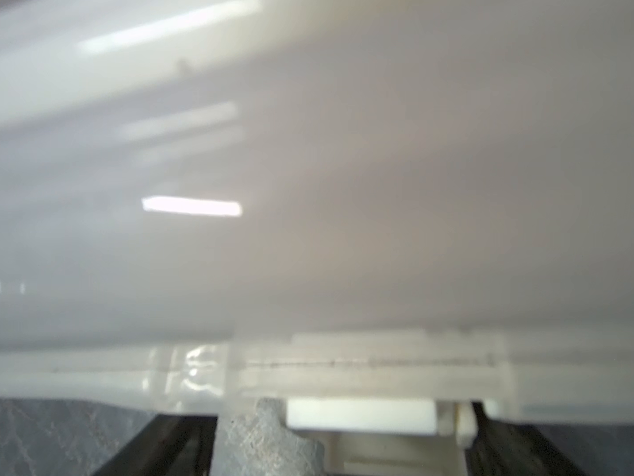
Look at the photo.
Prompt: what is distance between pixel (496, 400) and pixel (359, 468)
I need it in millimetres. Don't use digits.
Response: Fifty-seven millimetres.

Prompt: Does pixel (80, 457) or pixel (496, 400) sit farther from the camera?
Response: Pixel (80, 457).

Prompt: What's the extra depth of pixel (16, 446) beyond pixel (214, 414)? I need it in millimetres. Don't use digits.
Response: Seventy-seven millimetres.

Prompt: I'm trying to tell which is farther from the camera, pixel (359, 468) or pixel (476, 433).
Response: Pixel (359, 468).

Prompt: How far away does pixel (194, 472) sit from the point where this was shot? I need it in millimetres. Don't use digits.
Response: Ninety millimetres.

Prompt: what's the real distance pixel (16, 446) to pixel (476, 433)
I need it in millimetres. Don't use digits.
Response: Two hundred thirty-four millimetres.

